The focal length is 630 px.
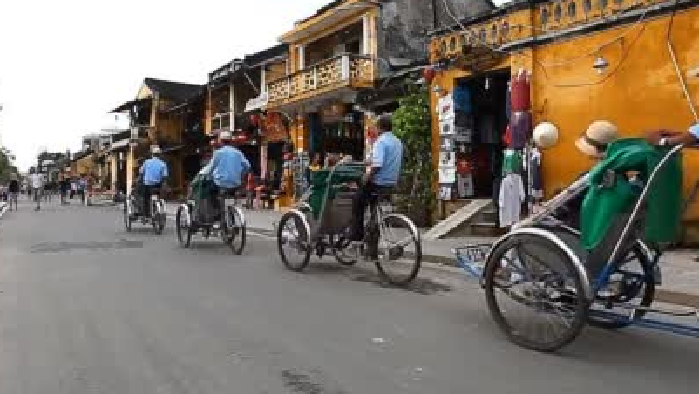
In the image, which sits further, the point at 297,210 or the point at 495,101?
the point at 495,101

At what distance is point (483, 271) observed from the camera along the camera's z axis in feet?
15.2

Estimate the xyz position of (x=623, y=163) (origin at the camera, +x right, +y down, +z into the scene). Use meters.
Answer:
(1.69, -0.21, 3.99)

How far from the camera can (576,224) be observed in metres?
4.59

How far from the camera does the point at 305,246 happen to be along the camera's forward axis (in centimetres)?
735

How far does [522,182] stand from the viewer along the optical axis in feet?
36.2

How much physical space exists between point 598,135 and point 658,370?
1.64 metres

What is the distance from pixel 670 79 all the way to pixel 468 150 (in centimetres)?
447

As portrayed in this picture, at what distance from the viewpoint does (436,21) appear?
18169 millimetres

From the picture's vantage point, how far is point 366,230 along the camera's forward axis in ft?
22.8

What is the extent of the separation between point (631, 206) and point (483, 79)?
32.1 ft

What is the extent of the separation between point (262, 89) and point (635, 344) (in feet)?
76.2

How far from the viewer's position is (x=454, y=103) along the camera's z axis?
43.3ft

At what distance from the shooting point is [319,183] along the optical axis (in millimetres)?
7354

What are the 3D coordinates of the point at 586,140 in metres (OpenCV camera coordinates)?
(1.69, -0.41, 4.61)

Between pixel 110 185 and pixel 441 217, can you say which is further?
pixel 110 185

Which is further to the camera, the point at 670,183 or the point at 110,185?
the point at 110,185

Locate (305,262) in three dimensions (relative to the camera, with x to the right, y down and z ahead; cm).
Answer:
(-53, 79, 757)

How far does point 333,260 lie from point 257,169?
19.6 metres

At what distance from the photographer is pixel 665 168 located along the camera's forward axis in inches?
160

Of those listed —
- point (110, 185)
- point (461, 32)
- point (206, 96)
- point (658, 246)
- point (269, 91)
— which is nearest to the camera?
point (658, 246)

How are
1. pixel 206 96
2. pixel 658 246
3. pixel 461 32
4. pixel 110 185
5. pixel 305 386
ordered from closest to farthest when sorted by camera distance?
pixel 305 386 < pixel 658 246 < pixel 461 32 < pixel 206 96 < pixel 110 185

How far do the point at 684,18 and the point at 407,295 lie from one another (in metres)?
6.42
